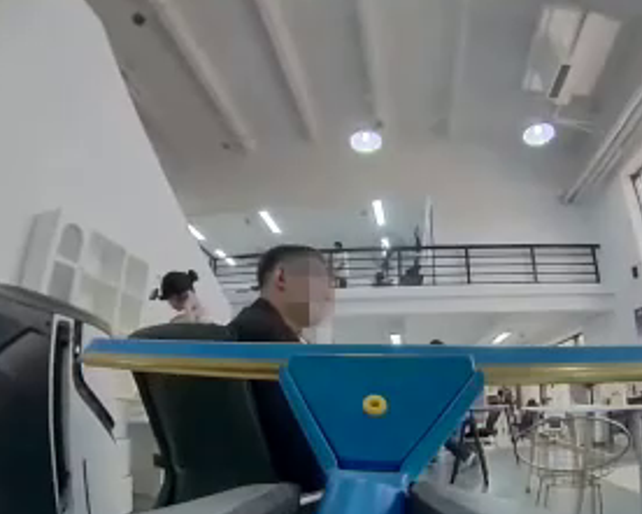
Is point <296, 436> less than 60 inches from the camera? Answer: Yes
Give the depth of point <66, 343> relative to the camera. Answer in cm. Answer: 96.1 centimeters
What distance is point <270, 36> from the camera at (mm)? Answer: 5375 millimeters
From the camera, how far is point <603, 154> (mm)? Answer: 4954 millimeters
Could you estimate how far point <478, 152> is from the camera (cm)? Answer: 674.8 centimeters
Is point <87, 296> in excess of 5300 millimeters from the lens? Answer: No
